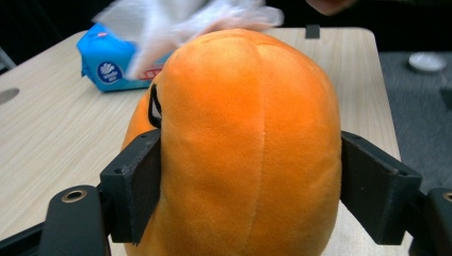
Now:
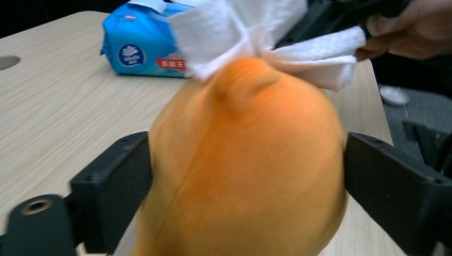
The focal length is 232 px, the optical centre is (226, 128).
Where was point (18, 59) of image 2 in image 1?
[18, 90]
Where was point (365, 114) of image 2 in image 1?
[361, 99]
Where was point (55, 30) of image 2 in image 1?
[53, 56]
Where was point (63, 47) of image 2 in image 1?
[57, 72]
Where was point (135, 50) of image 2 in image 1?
[112, 67]
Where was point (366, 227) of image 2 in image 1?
[352, 237]
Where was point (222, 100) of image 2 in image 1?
moved
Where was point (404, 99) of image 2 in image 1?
[439, 64]
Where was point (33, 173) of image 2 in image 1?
[18, 204]
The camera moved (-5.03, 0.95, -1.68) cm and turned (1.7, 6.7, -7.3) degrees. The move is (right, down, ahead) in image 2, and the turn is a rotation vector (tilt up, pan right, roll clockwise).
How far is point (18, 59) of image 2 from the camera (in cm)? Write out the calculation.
In image 1: (18, 90)
Lens distortion: small
Without the rotation = (18, 90) rotated by (-1.7, -6.7, 7.3) degrees = (-28, 62)
Disparity in x = -28 - 18 = -46 px
Pixels from centre = -28 - 226 = -254 px
Depth = (focal length · move right - pixels from centre · move ahead) / disparity = (232 · (-5.03) - (-254) · (-1.68)) / (-46) = (-1166.96 - 426.72) / (-46) = -1593.68 / (-46) = 34.6 cm
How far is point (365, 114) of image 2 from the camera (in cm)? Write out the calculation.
In image 1: (361, 99)
Lens distortion: small
Without the rotation = (361, 99) rotated by (-1.7, -6.7, 7.3) degrees = (329, 122)
Disparity in x = 329 - 365 = -36 px
Pixels from centre = 329 - 226 = 103 px
Depth = (focal length · move right - pixels from centre · move ahead) / disparity = (232 · (-5.03) - 103 · (-1.68)) / (-36) = (-1166.96 - (-173.04)) / (-36) = -993.92 / (-36) = 27.6 cm
